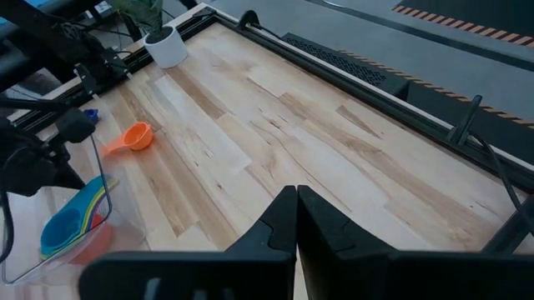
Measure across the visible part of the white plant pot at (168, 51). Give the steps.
Real span ≈ 9.1 cm
Edges: (152, 55), (181, 39)
Span in the image = √((181 - 152)² + (55 - 39)²) = 33 px
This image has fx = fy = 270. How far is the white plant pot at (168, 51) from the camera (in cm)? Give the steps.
Depth = focal length · real span / span in the image = 270 · 9.1 / 33 = 74.5 cm
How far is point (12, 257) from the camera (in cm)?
49.4
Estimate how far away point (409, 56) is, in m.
1.99
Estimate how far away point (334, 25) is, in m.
2.47
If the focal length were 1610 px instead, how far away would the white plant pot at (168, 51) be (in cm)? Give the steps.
Depth = focal length · real span / span in the image = 1610 · 9.1 / 33 = 444.0 cm
